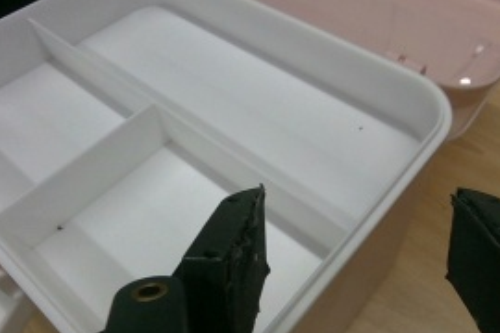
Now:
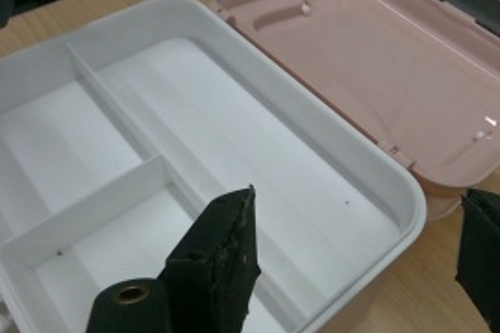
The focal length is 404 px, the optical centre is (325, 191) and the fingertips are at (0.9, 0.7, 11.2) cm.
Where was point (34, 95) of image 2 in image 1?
[1, 82]
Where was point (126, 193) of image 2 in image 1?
[123, 153]
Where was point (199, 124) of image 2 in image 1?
[187, 81]
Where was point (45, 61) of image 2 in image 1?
[6, 43]
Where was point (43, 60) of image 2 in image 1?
[3, 41]
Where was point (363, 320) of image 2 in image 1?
[391, 270]
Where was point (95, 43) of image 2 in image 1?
[60, 17]
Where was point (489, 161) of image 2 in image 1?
[495, 68]
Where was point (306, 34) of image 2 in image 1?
out of view
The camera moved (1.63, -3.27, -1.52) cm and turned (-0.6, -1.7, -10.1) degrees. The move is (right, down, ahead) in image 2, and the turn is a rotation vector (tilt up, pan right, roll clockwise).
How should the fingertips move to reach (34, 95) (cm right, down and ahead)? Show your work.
Same point in image 1: (1, 82)
Lens distortion: small
With the camera's turn undone = (1, 82) rotated by (0.6, 1.7, 10.1) degrees = (43, 27)
Disparity in y = 27 - 95 = -68 px
Pixels from centre = 27 - 191 = -164 px
Depth = (focal length * move down - pixels from centre * move ahead) / disparity = (404 * (-3.27) - (-164) * (-1.52)) / (-68) = (-1321.08 - 249.28) / (-68) = -1570.36 / (-68) = 23.1 cm
Right of the camera: about -16.8 cm
Down from the camera: about -5.6 cm
From the fingertips = (right, down, depth) - fingertips = (-16.8, -5.6, 23.1) - (0.9, 0.7, 11.2) = (-17.7, -6.3, 11.9) cm
Would closing now pinch that exact spot? no
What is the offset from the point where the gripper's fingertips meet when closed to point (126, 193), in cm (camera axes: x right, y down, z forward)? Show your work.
Same point in image 1: (123, 153)
Lens distortion: small
With the camera's turn undone = (123, 153) rotated by (0.6, 1.7, 10.1) degrees = (147, 116)
Disparity in y = 116 - 193 = -77 px
Pixels from centre = 116 - 191 = -75 px
Depth = (focal length * move down - pixels from centre * move ahead) / disparity = (404 * (-3.27) - (-75) * (-1.52)) / (-77) = (-1321.08 - 114) / (-77) = -1435.08 / (-77) = 18.6 cm
Right of the camera = (x - centre x) * depth / focal length = (126 - 325) * 18.6 / 404 = -9.2 cm
Down from the camera = (y - centre y) * depth / focal length = (193 - 191) * 18.6 / 404 = 0.1 cm
From the fingertips = (right, down, depth) - fingertips = (-9.2, 0.1, 18.6) - (0.9, 0.7, 11.2) = (-10.1, -0.6, 7.4) cm
Would closing now pinch that exact spot? no
